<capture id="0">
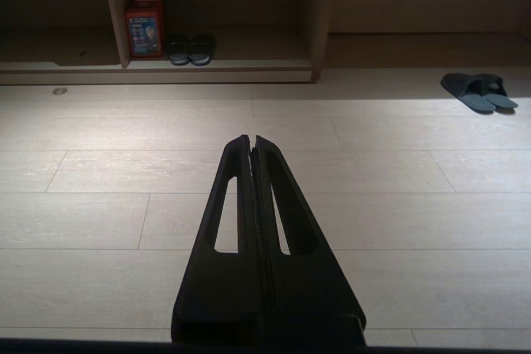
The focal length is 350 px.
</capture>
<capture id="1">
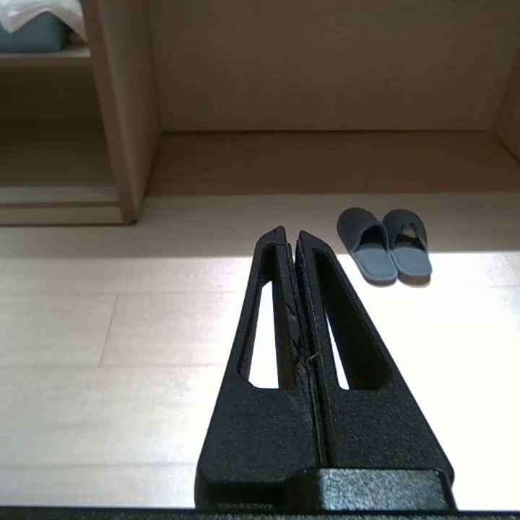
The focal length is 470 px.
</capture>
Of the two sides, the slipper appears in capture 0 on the right.
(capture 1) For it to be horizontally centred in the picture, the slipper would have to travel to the left.
